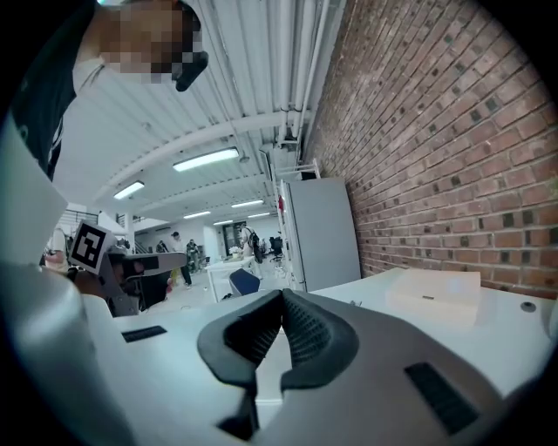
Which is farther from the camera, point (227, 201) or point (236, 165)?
point (227, 201)

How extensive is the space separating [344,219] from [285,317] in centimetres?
112.4

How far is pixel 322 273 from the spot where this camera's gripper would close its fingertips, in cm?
103.9

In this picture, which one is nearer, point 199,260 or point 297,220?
point 297,220

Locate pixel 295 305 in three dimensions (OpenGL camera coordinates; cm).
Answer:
(1.0, -5.8, -8.7)

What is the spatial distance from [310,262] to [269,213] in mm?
2914

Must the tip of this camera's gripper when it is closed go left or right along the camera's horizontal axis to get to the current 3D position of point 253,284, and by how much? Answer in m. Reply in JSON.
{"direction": "left", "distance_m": 0.254}

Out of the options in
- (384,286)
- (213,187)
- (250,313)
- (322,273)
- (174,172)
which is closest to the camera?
(250,313)

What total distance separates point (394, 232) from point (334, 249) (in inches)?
18.93

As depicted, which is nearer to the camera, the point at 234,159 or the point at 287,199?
the point at 287,199

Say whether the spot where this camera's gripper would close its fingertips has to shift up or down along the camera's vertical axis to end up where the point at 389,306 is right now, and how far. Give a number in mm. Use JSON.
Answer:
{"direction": "down", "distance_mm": 252}

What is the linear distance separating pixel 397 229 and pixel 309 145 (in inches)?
75.88

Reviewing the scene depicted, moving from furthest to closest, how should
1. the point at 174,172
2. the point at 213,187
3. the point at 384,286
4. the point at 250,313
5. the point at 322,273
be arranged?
the point at 213,187, the point at 174,172, the point at 322,273, the point at 384,286, the point at 250,313

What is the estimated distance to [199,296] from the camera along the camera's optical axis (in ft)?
8.903

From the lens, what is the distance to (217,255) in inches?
146.18

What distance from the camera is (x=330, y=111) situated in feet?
3.525

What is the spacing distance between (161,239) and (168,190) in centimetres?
180.9

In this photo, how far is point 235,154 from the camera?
202.8 cm

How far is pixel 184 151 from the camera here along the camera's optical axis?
2046 mm

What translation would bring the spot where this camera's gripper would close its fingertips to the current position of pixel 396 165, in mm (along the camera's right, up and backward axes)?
(675, 406, -467)

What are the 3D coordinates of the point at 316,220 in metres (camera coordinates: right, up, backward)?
(0.291, 0.042, -1.059)

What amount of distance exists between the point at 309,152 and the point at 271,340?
2513 millimetres

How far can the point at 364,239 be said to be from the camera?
3.419 feet

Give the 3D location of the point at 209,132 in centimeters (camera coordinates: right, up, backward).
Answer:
(-114.0, 149.7, -169.3)

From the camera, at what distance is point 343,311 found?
0.067m

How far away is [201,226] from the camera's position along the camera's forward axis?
3.785 metres

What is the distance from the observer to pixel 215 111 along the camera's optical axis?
147.7 centimetres
